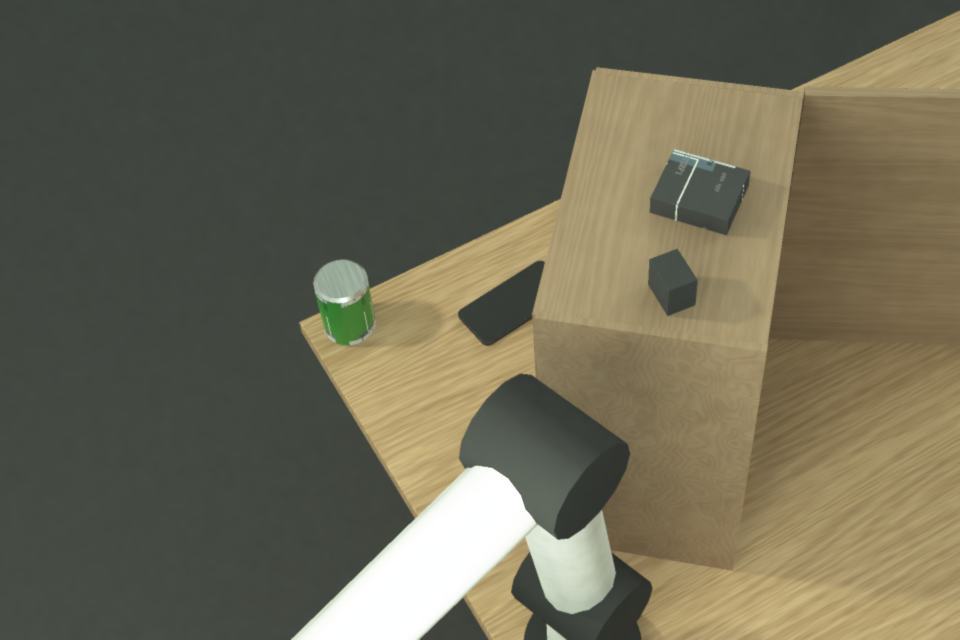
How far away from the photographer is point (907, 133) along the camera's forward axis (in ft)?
6.064

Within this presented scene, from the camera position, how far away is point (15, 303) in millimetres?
3364

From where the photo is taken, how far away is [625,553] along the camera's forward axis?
2.028 metres

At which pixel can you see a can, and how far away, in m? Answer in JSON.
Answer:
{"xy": [345, 302], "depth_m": 2.155}

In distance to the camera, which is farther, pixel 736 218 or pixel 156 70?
pixel 156 70

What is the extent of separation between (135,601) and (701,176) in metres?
1.652

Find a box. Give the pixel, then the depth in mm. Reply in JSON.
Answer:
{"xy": [699, 192], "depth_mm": 1701}

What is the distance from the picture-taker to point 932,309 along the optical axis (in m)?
2.120

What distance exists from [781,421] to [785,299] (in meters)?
0.163

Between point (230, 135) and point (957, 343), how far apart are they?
6.339 feet

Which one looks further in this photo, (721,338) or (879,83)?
(879,83)

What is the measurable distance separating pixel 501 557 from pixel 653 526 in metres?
0.506

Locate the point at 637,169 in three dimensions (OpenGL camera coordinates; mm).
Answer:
(174, 166, -1760)

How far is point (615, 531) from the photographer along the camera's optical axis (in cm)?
198.9

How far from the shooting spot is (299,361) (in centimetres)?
323.4

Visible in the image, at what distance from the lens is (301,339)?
3.266 metres

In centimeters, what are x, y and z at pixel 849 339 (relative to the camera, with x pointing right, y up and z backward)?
(50.8, -2.7, -219.0)

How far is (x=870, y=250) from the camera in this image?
202.9 cm
